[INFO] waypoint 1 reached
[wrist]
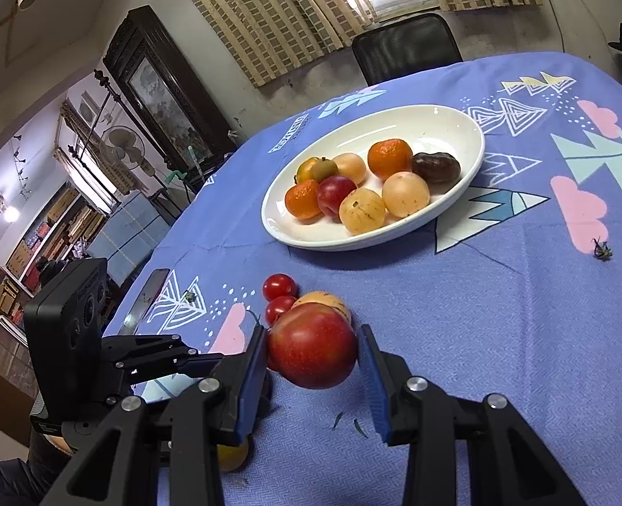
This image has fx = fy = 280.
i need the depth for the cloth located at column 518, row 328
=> approx. 12.0 centimetres
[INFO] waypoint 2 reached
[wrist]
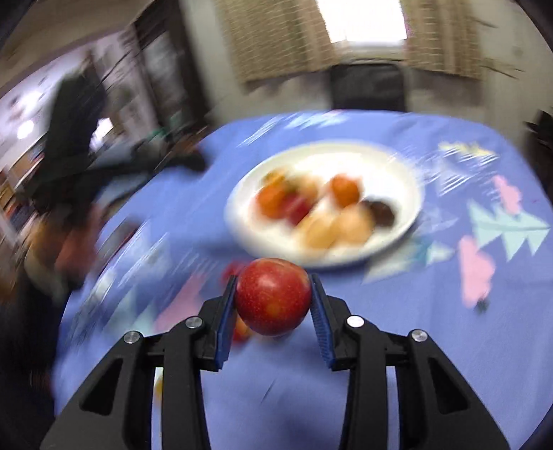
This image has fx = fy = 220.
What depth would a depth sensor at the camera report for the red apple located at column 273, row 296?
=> approx. 10.1 centimetres
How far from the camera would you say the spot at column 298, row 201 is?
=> approx. 24.4 centimetres
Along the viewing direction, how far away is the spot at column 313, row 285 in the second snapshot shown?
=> approx. 11.2 centimetres
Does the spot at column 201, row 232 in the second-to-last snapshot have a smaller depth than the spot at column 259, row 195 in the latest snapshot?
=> no
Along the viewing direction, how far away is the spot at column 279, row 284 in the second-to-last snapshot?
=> approx. 22.7 centimetres
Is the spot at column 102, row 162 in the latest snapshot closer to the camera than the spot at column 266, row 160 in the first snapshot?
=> yes
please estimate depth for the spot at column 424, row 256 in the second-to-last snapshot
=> approx. 19.6 centimetres
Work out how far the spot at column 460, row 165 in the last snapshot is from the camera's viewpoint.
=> approx. 27.1 centimetres
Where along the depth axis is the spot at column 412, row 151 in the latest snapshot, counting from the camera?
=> approx. 33.8 centimetres
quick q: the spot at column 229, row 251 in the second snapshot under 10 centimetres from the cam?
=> no
